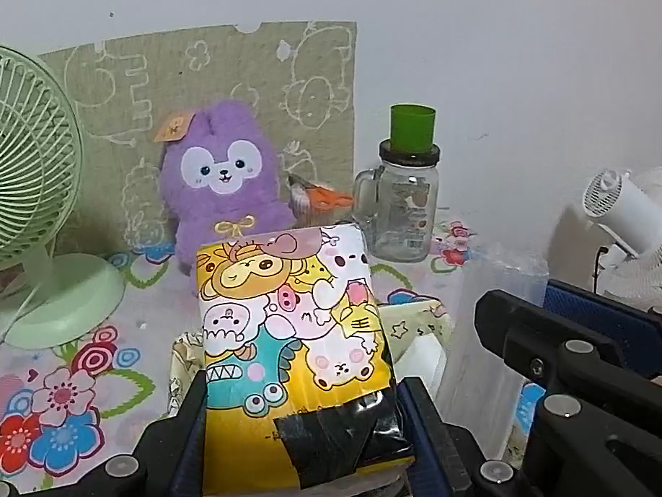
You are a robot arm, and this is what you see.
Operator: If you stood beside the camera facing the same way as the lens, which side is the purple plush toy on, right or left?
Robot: Left.
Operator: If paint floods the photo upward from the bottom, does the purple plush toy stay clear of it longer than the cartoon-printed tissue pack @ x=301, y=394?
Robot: Yes.
